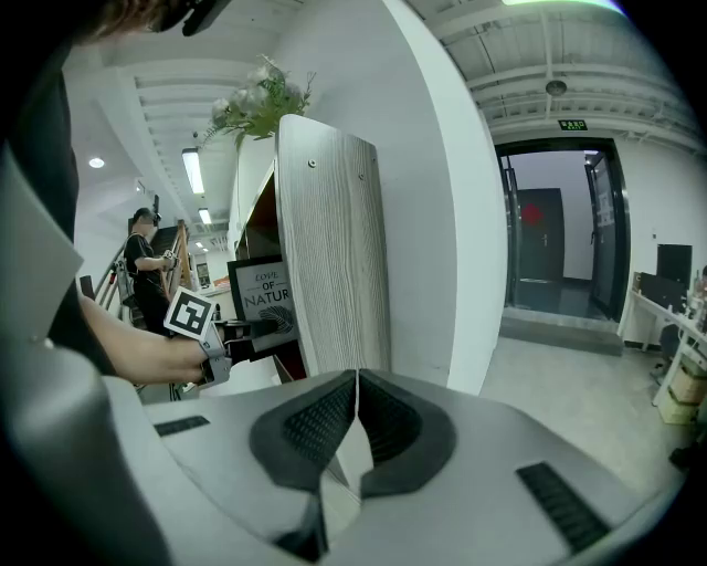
Depth to the surface at (334, 321), please. (Unit: inches)
About 6.8 inches.
What's the distance from my viewpoint to the white pillar at (443, 198), in inches?
About 6.0 inches.
the surface at (441, 335) or the surface at (449, 182) nearer to camera
The surface at (449, 182).
From the camera's point of view, is the surface at (245, 160) more than 20 inches away? (Y/N)
Y.
Where along the depth axis is the surface at (409, 248), counting from the camera, in inches?
About 7.7 inches.
I'd like the distance from the camera to the surface at (435, 299). (Unit: inches)
About 7.2 inches.
How far away from the viewer does the surface at (369, 242) sit, in inches?
About 7.7 inches.
